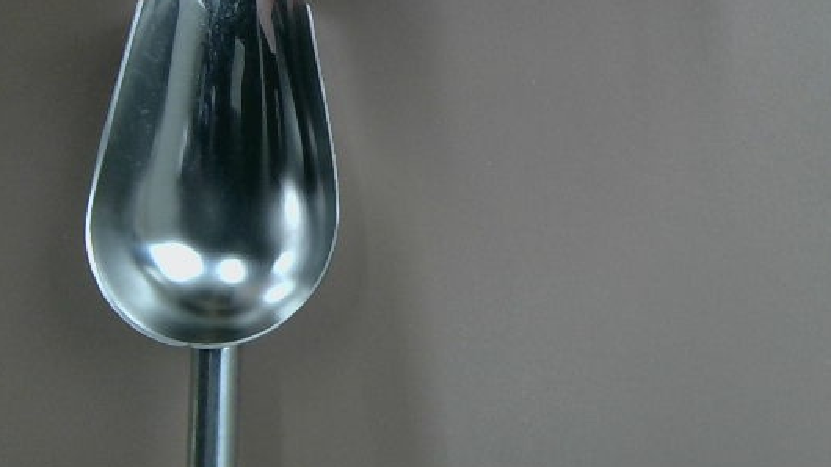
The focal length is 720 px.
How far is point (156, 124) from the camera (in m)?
0.29
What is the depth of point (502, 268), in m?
0.32
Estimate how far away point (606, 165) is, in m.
0.31
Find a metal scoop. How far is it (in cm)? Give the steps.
Position in the image: (214, 176)
Edges: (85, 231), (321, 278)
Apparent size = sqrt((321 - 85)^2 + (278 - 231)^2) = 241 px
Real size: about 9.3 cm
Depth = focal length * real size / apparent size = 720 * 9.3 / 241 = 27.8 cm
